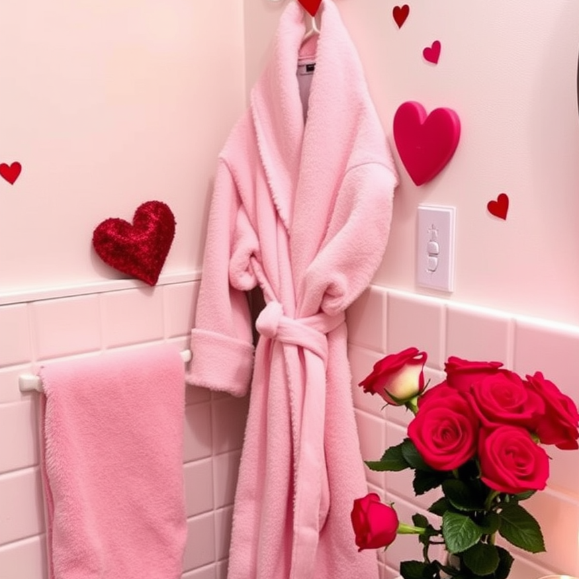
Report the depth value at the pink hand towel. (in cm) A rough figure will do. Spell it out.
One hundred sixty-six centimetres
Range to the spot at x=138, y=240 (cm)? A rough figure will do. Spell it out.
One hundred sixty-six centimetres
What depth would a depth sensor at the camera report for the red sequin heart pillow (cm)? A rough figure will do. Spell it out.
One hundred sixty-six centimetres
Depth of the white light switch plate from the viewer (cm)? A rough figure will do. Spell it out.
One hundred fifty-three centimetres
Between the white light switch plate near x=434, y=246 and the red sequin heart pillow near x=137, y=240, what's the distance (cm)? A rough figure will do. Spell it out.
Forty-two centimetres
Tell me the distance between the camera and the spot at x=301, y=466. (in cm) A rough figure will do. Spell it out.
One hundred sixty centimetres
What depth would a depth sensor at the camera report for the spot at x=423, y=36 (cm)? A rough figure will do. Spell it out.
One hundred fifty-one centimetres
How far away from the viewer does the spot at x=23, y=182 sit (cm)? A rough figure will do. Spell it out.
One hundred fifty-seven centimetres
